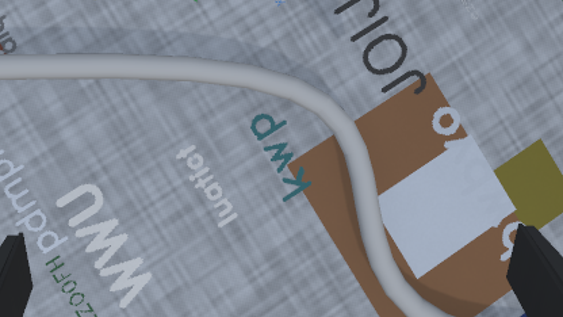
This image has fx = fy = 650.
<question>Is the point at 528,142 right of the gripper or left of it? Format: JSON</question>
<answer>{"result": "right"}</answer>
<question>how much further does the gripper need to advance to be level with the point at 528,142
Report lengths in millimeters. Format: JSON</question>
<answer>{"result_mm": 53}</answer>
